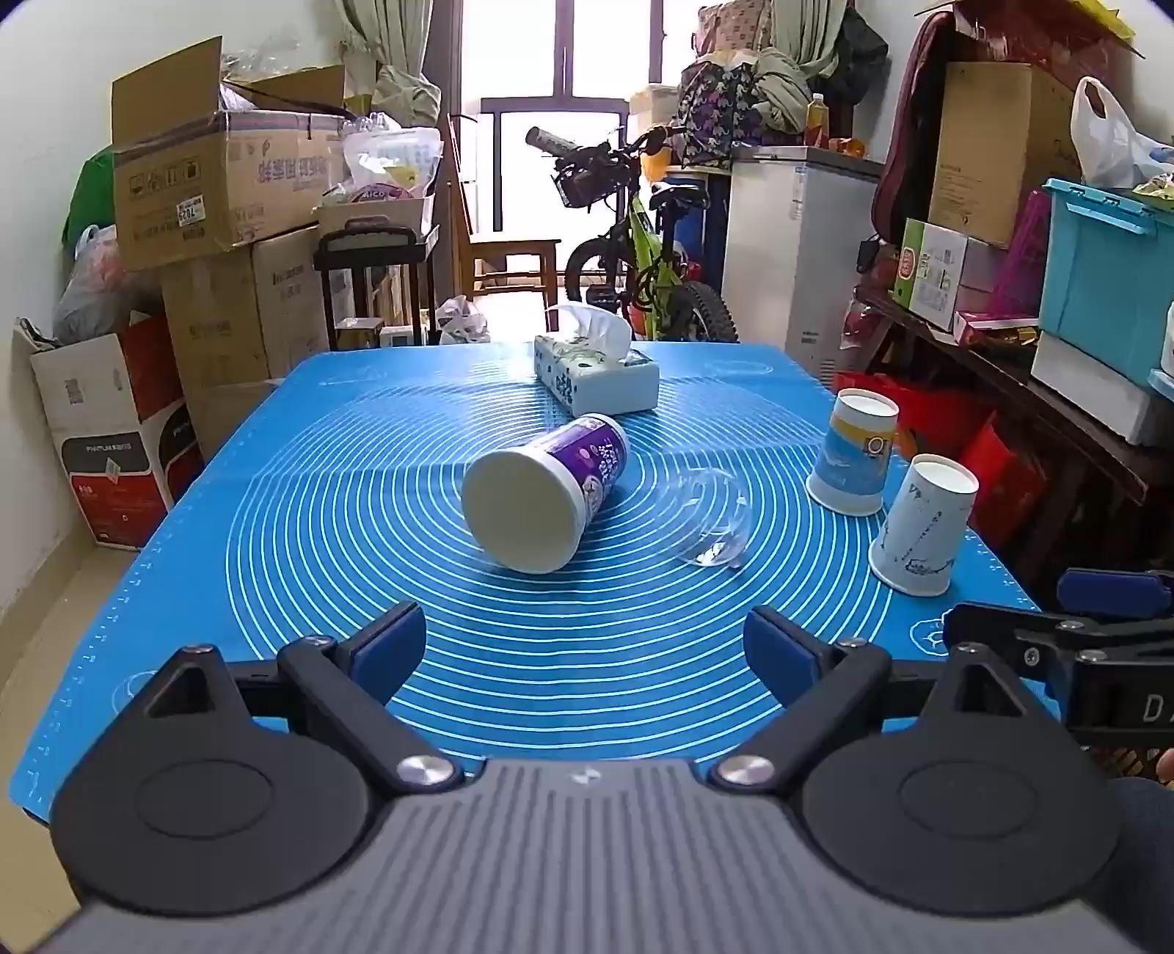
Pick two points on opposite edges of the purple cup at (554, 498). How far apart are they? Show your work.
Real size ~ 11.0 cm
Edges: (470, 532), (621, 472)
Apparent size = sqrt((621 - 470)**2 + (532 - 472)**2) = 162 px
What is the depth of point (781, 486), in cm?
43.5
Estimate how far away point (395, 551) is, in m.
0.350
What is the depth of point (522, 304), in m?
2.406
